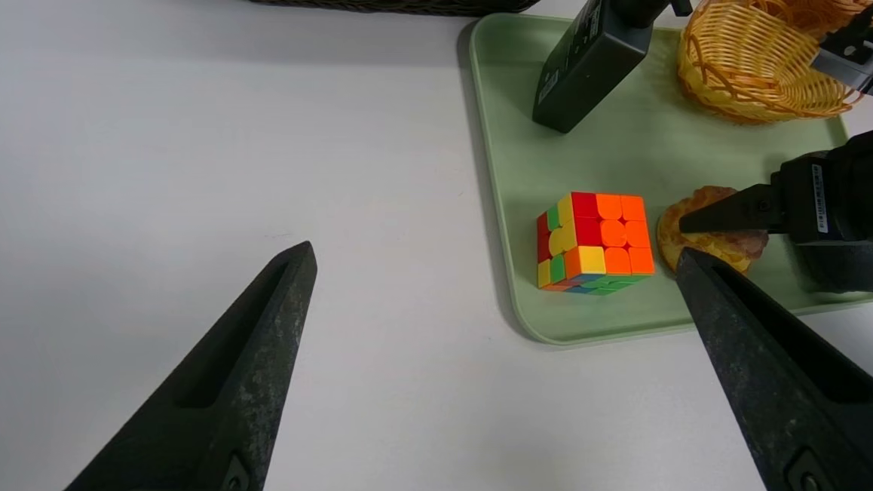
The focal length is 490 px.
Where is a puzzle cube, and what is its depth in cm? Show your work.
Pixel: (596, 261)
Edges: (538, 244), (650, 243)
Span in the image = sqrt((650 - 538)**2 + (244 - 243)**2) = 112 px
Real span ~ 7.4 cm
Depth = focal length * real span / span in the image = 490 * 7.4 / 112 = 32.4 cm
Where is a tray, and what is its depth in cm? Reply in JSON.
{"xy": [650, 148], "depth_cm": 41.1}
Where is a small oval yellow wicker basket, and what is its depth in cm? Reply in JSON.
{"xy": [747, 76], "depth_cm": 44.5}
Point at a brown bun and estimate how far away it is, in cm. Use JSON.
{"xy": [737, 247], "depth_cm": 35.1}
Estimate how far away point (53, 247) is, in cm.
27.6
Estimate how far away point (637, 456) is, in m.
0.340
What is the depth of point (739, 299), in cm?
9.9
